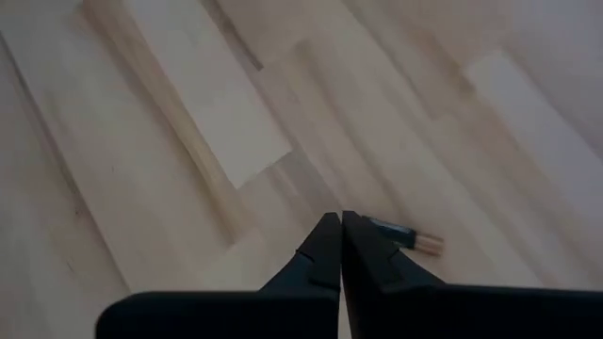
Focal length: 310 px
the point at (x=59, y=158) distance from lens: 205 millimetres
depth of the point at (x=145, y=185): 190 millimetres
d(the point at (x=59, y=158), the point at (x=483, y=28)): 269 millimetres
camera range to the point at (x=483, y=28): 154 millimetres
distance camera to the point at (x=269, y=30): 179 millimetres
